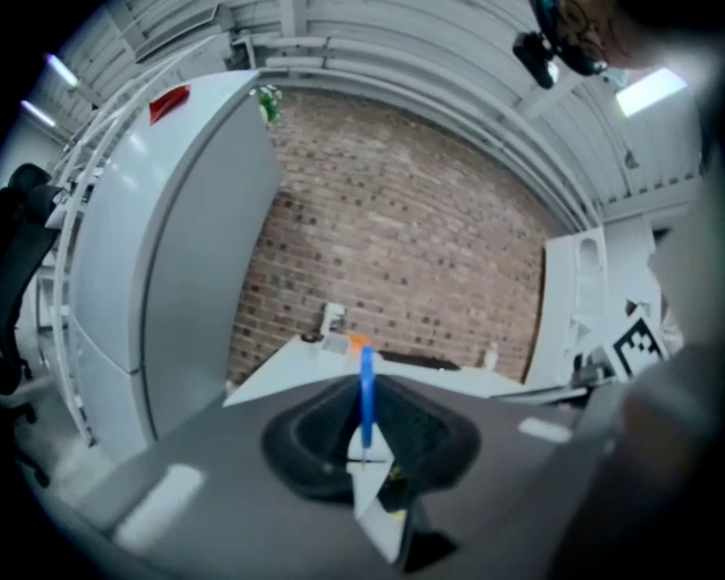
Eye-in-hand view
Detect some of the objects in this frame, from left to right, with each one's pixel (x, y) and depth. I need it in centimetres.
orange object: [357, 342]; 74.7 cm
white bottle: [491, 358]; 87.4 cm

